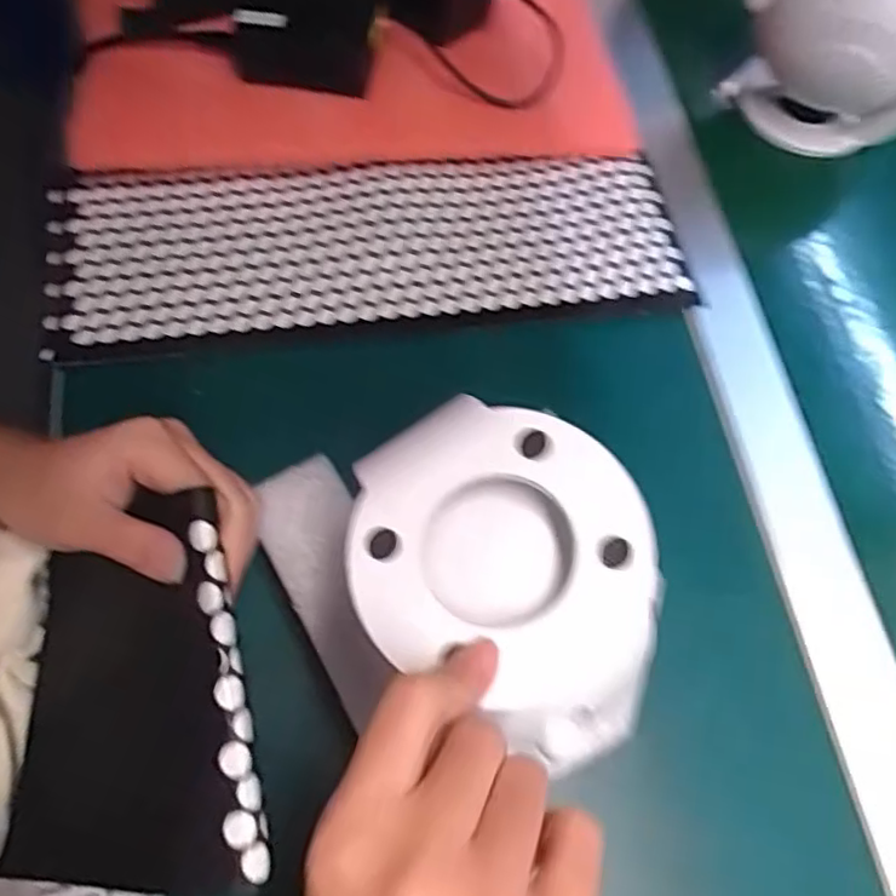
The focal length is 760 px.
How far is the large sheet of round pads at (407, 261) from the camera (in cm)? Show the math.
Endpoints: (47, 269), (663, 209)
Physical size ~ 35.4 cm
Size in the image = sqrt((663 - 47)**2 + (269 - 209)**2) = 619 px
Distance from the camera = focal length * physical size / size in the image = 760 * 35.4 / 619 = 43.5 cm
